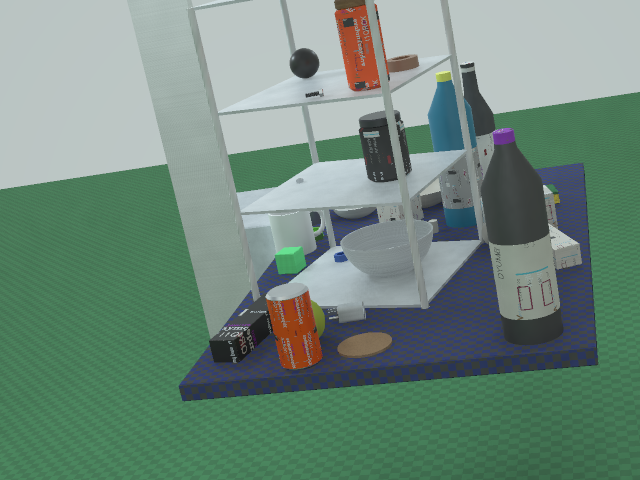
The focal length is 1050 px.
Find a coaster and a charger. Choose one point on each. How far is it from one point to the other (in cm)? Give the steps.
Coaster: pixel (364, 345), depth ~ 164.2 cm
Charger: pixel (348, 312), depth ~ 175.0 cm
Offset in the image plane ~ 4.9 cm
Depth offset = 175.0 - 164.2 = 10.8 cm
Straight-line distance = sqrt(offset in the image plane**2 + depth offset**2) = sqrt(4.9**2 + 10.8**2) = 11.9 cm
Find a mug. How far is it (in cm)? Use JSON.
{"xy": [295, 230], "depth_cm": 215.5}
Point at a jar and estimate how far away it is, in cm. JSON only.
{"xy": [382, 146], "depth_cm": 182.9}
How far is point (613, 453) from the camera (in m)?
2.393
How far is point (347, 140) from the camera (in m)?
6.382
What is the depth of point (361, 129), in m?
1.848
